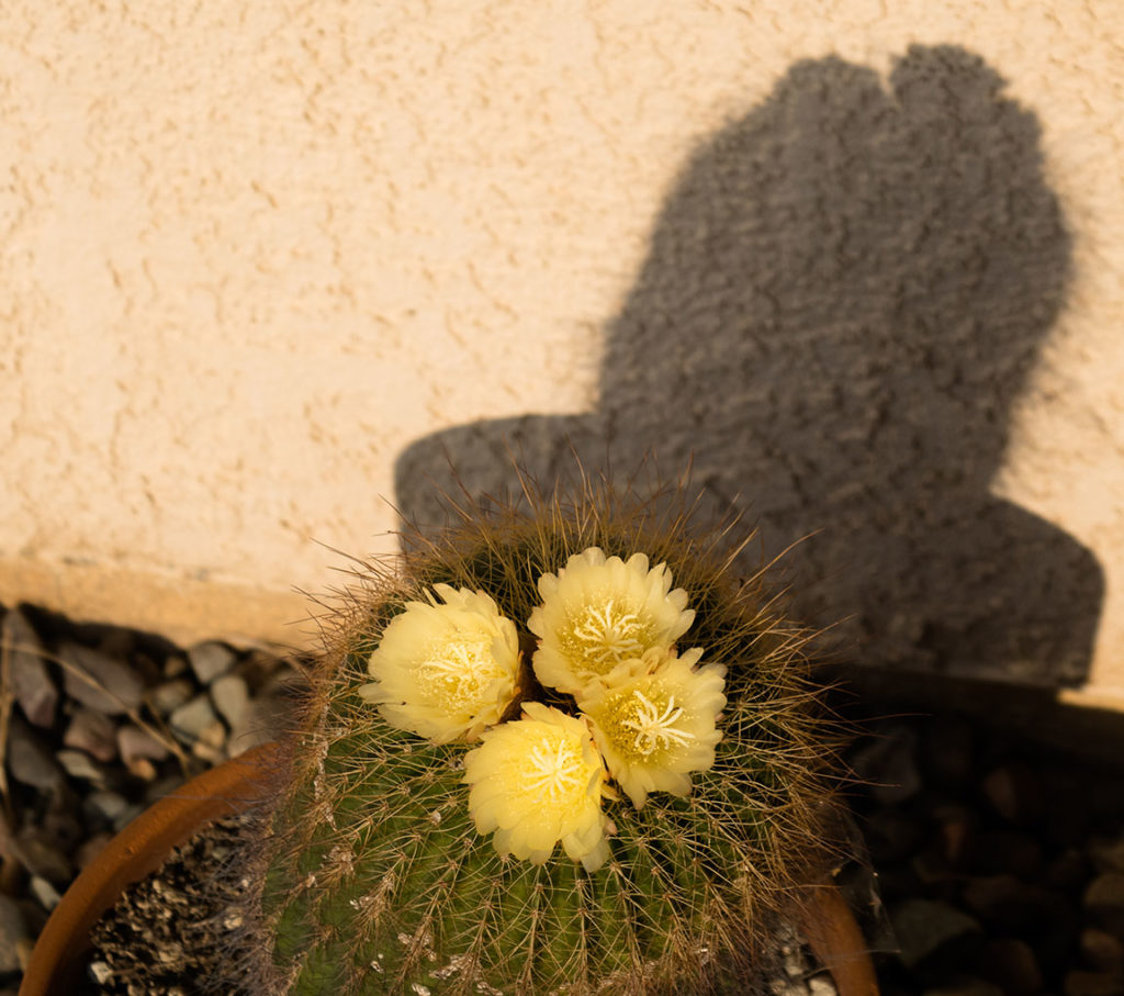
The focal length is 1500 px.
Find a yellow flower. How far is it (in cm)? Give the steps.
Position in the image: (539, 789)
Edges: (505, 723), (586, 869)
Span in the image = √((586 − 505)² + (869 − 723)²) = 167 px
Physical span ≈ 4.6 cm
Depth = focal length × physical span ÷ span in the image = 1500 × 4.6 ÷ 167 = 41.3 cm
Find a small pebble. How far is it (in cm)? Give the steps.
Position in the image: (930, 930)
Edges: (895, 931), (979, 928)
Span in the image = √((979 − 895)² + (931 − 928)²) = 84 px
Physical span ≈ 3.8 cm
Depth = focal length × physical span ÷ span in the image = 1500 × 3.8 ÷ 84 = 67.9 cm
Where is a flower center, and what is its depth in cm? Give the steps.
Position in the image: (459, 670)
Edges: (424, 686), (492, 653)
Span in the image = √((492 − 424)² + (686 − 653)²) = 76 px
Physical span ≈ 2.2 cm
Depth = focal length × physical span ÷ span in the image = 1500 × 2.2 ÷ 76 = 43.4 cm
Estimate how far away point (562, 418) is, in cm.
70.0
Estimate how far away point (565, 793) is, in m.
0.410
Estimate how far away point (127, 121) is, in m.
0.654
